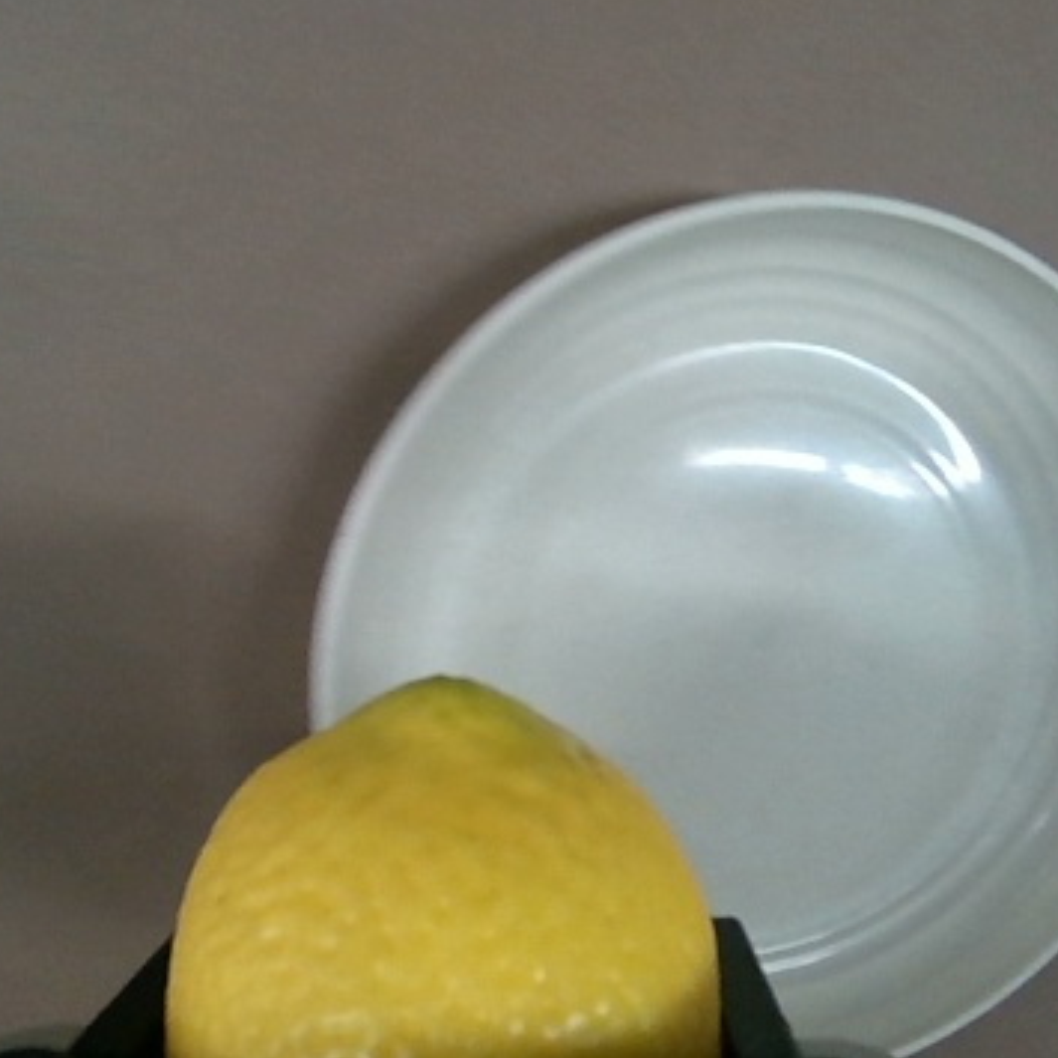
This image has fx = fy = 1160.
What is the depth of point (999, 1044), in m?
0.300
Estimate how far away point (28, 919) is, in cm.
24.6
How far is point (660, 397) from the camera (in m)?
0.242
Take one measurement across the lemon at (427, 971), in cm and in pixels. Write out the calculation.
Physical span: about 5.5 cm
Edge pixels: (171, 971), (716, 971)
Apparent span = 716 - 171 = 545 px
